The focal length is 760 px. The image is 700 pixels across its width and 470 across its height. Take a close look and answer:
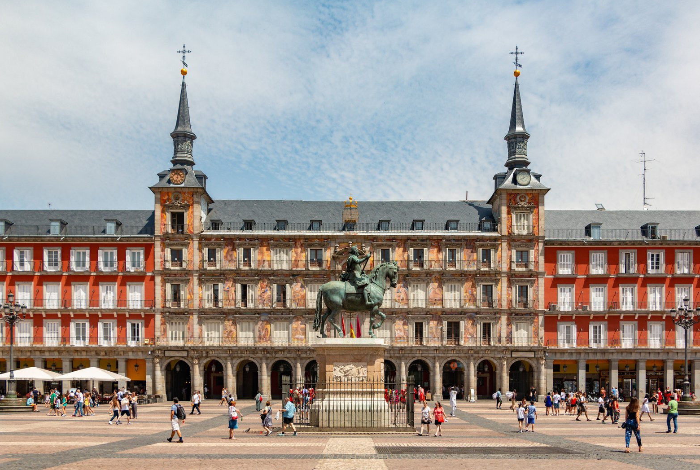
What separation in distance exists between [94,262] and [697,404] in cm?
4973

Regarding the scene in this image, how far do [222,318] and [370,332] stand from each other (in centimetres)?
3838

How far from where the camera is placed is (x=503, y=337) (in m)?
67.0

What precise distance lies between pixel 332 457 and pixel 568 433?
14.6 meters

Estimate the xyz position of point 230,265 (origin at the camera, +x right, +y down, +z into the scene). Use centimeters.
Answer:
(-1070, 270, 6781)

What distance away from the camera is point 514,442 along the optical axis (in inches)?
1108

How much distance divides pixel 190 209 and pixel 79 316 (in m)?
13.6

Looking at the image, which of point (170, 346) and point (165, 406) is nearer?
point (165, 406)

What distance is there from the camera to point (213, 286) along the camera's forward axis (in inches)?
2670

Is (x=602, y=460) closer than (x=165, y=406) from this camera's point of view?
Yes

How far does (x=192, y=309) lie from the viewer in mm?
67064

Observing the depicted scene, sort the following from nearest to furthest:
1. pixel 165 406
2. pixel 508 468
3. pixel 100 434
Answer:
pixel 508 468, pixel 100 434, pixel 165 406

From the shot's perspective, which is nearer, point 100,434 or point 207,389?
point 100,434

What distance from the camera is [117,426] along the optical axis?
36.1 metres

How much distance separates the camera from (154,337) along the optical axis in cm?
6706

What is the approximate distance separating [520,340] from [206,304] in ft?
92.5

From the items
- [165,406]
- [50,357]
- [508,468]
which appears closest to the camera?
[508,468]

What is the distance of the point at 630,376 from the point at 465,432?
1555 inches

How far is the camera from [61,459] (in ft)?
75.2

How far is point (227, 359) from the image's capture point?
66.8m

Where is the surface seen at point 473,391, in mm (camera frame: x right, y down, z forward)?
(10400, 13186, 63754)

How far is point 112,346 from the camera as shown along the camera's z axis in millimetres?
66565

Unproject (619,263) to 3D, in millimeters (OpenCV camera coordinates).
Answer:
(24246, 2545, 67938)
